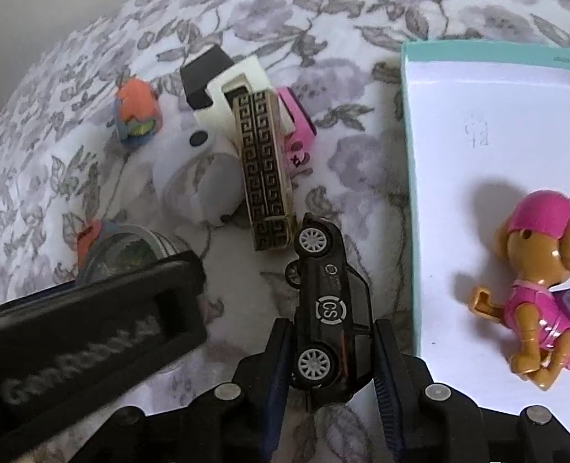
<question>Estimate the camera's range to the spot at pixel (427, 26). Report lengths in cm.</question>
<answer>20.4 cm</answer>
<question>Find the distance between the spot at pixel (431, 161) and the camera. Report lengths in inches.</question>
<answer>6.4 in</answer>
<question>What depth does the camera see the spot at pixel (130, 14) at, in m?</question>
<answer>0.415 m</answer>
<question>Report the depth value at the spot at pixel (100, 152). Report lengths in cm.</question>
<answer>27.5 cm</answer>
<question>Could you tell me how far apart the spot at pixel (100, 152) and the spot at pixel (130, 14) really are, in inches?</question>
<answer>12.3 in</answer>
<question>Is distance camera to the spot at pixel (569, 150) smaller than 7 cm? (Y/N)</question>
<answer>N</answer>
